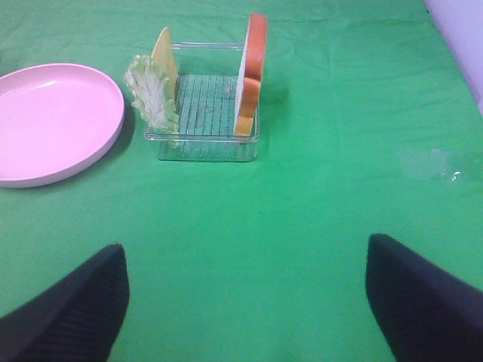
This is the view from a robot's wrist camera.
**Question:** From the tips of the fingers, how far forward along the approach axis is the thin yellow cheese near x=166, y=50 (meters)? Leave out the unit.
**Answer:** 0.437

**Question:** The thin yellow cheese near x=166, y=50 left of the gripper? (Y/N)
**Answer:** Y

